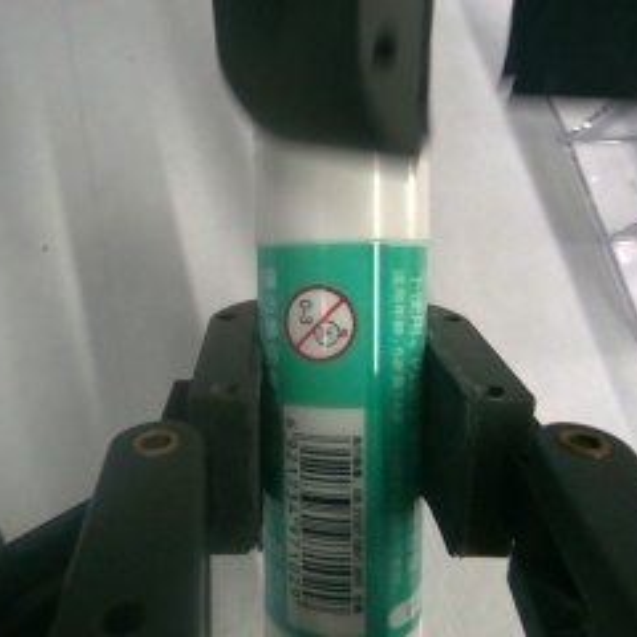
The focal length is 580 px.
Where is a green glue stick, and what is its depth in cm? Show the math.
Location: (341, 197)
Edge pixels: (274, 387), (418, 387)
Size in pixels = 418 - 274 = 144 px
Physical size: about 2.1 cm
Depth = focal length * physical size / size in pixels = 580 * 2.1 / 144 = 8.5 cm
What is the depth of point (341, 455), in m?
0.08
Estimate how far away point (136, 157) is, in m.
0.15
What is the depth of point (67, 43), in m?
0.16
